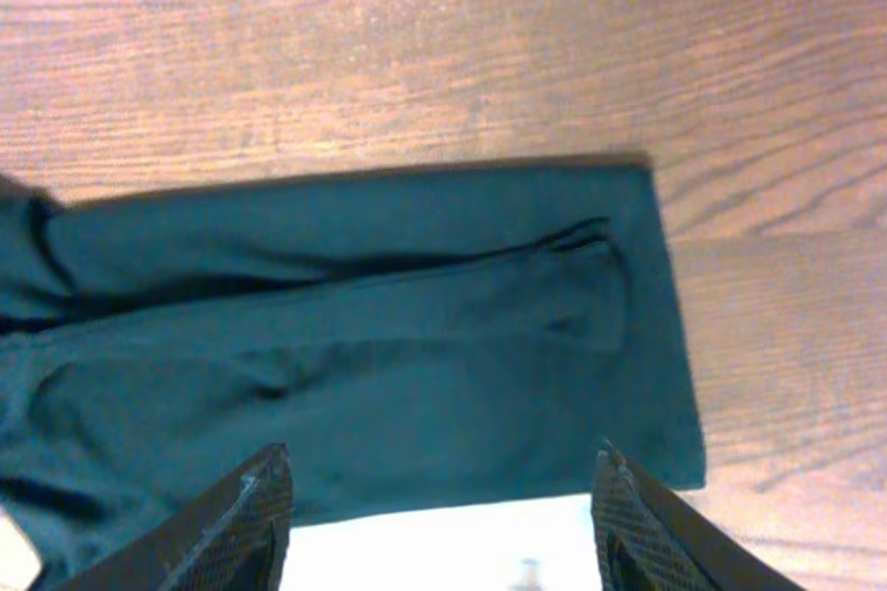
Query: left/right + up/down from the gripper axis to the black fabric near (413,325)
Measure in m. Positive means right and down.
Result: (-0.023, 0.107)
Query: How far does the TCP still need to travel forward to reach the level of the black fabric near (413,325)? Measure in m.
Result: 0.262
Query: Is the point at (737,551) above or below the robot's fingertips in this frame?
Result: below
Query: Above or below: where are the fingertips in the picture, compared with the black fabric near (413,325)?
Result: below
